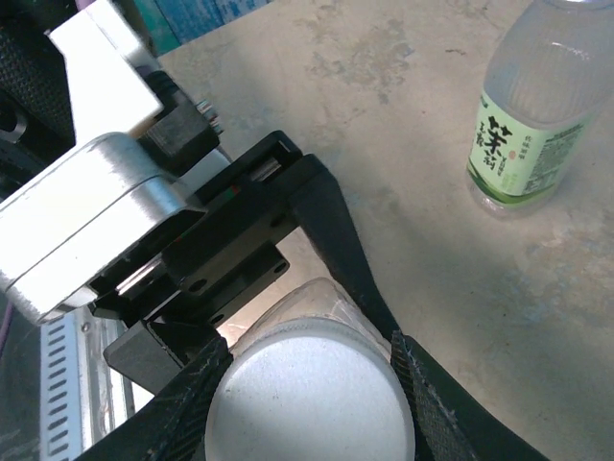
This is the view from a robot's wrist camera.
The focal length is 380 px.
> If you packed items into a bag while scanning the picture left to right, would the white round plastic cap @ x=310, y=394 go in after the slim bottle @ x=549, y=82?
no
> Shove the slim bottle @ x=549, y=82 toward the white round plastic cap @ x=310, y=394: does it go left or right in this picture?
left
